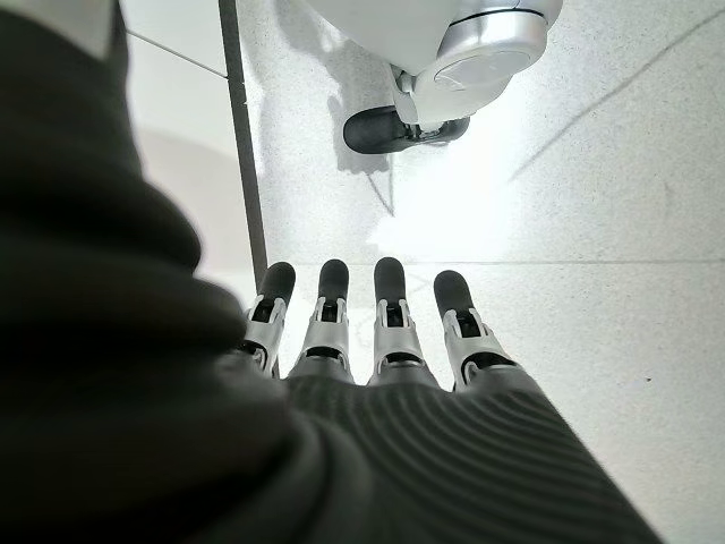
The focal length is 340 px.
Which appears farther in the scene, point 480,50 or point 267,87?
point 267,87

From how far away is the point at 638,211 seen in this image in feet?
1.47

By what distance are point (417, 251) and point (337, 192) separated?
0.16 meters

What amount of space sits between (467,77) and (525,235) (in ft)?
1.01

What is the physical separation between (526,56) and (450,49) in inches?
2.18

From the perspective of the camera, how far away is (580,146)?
17.43 inches

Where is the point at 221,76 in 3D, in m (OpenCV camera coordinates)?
(-0.143, -0.254, 0.430)

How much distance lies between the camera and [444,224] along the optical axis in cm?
50.6

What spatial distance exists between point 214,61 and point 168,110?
0.405 ft

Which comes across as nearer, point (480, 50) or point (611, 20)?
point (480, 50)

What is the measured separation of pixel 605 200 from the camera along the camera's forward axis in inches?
17.79

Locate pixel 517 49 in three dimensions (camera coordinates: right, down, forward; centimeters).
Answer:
(11.7, -14.3, 21.3)

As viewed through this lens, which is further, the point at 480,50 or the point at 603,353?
the point at 603,353

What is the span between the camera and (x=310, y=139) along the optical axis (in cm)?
52.0

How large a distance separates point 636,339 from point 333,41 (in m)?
0.61

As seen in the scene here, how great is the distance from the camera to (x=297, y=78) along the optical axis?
1.650 feet

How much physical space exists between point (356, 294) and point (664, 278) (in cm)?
43.4

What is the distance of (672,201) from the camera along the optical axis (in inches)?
17.22

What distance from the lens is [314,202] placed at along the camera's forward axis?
543 millimetres

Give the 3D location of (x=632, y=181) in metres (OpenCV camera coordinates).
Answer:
(0.396, -0.123, 0.441)

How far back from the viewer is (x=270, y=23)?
0.49m
